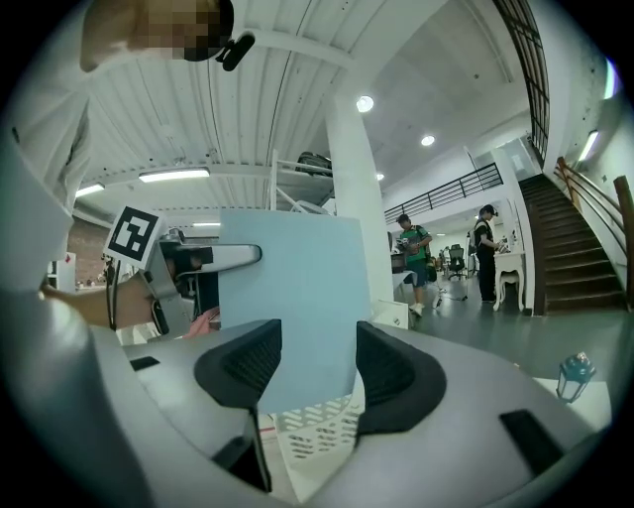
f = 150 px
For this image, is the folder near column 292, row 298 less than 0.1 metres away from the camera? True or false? False
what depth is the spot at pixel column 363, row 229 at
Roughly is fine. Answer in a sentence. I'd estimate 0.9 metres.
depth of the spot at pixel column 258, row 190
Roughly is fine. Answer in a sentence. It's roughly 3.1 metres from the lens.
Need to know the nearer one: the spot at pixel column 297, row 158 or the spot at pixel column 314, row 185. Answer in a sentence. That would be the spot at pixel column 314, row 185.
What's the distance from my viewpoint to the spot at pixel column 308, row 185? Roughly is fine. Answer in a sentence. It's about 1.3 metres away.
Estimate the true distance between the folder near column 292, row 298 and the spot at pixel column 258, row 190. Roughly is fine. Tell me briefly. Around 3.4 metres.
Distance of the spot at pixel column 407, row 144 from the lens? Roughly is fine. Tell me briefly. Close to 4.8 metres.
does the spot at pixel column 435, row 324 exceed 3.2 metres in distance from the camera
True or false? False
